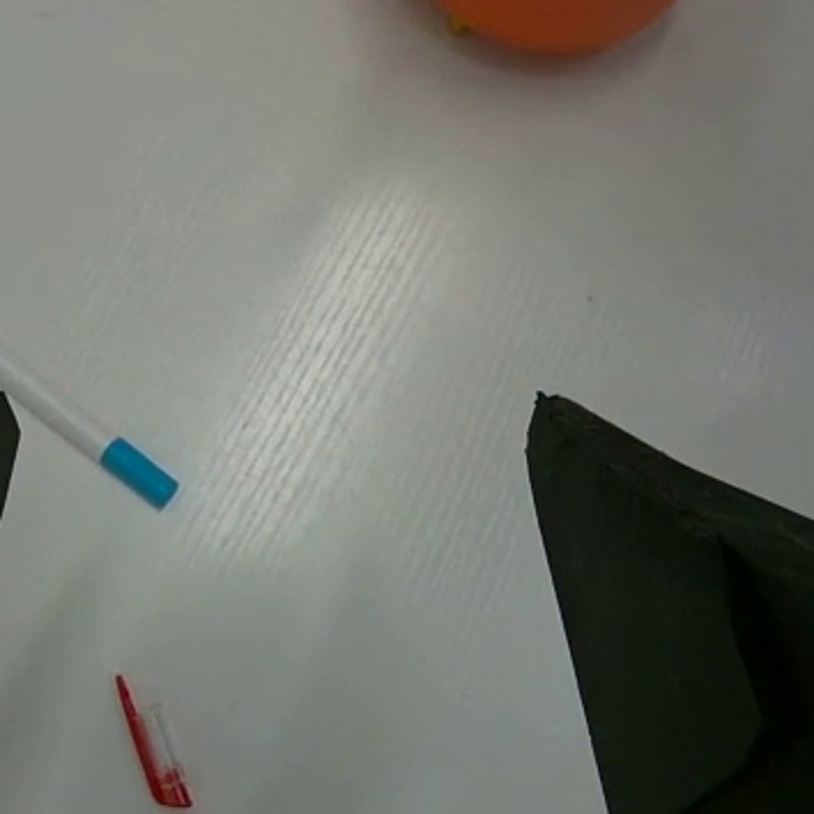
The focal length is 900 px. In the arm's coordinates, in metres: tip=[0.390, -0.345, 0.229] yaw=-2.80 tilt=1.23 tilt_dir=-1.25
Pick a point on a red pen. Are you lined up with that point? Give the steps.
Red pen: at (148, 727)
Spot straight below the gripper: (263, 545)
Gap right in the picture: about -0.042 m
Gap up in the picture: about -0.065 m
Picture right, in the arm's axes = (cos(yaw), sin(yaw)) = (cos(-2.80), sin(-2.80)) = (-0.942, -0.335)
Picture up, in the arm's axes = (-sin(yaw), cos(yaw)) = (0.335, -0.942)
Move = gap right * picture right + gap up * picture up = -0.042 * (-0.942, -0.335) + (-0.065) * (0.335, -0.942) = (0.018, 0.075) m
Goal = tip + move = (0.390, -0.345) + (0.018, 0.075) = (0.408, -0.270) m
Distance to move = sqrt(0.018^2 + 0.075^2) = 0.077 m
Lined up (within 0.02 m)? 0.077 >= 0.02, so no
